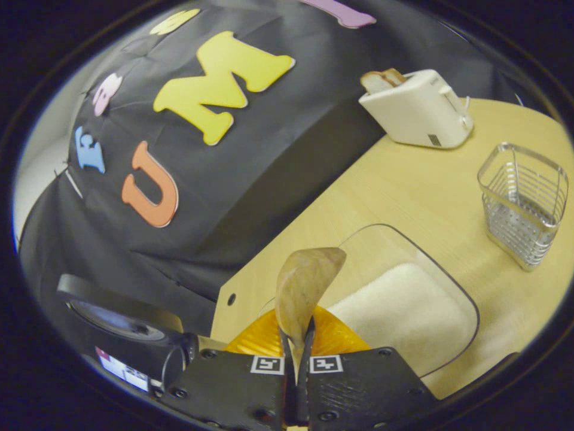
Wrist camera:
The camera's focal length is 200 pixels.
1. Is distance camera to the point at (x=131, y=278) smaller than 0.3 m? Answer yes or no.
no
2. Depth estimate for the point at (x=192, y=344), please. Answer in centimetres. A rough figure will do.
about 19 cm
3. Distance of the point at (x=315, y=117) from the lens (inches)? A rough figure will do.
about 18 in
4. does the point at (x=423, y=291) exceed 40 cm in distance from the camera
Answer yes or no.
no
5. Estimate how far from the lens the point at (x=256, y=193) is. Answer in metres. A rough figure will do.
about 0.59 m
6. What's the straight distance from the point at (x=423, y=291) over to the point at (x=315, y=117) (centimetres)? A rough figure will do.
about 49 cm
